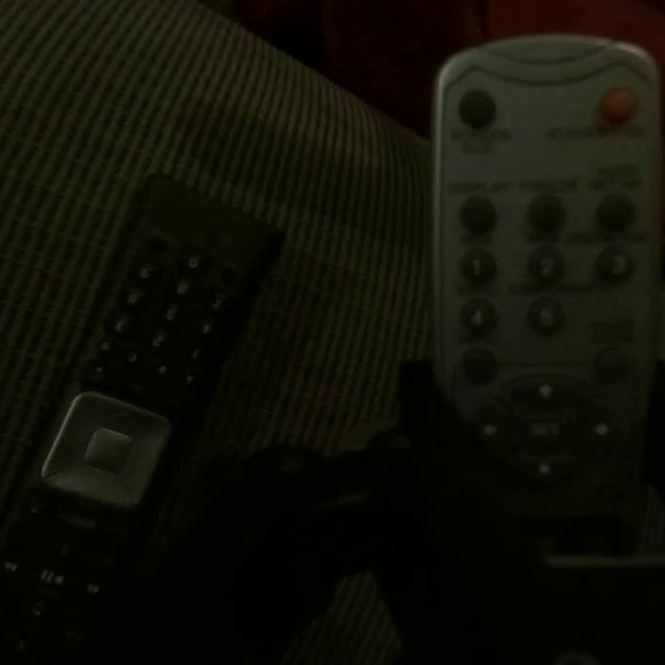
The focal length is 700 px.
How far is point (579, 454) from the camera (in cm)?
15.5
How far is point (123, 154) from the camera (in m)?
0.277
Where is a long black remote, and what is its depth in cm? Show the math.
Location: (197, 253)
Edges: (51, 420), (168, 472)
Apparent size = √((168 − 51)² + (472 − 420)²) = 128 px
Actual size ≈ 4.2 cm
Distance from the camera = focal length × actual size / apparent size = 700 × 4.2 / 128 = 23.0 cm
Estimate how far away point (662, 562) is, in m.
0.097
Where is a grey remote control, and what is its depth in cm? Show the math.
Location: (546, 169)
Edges: (547, 35), (547, 517)
Apparent size = 517 − 35 = 482 px
Actual size ≈ 10.3 cm
Distance from the camera = focal length × actual size / apparent size = 700 × 10.3 / 482 = 15.0 cm
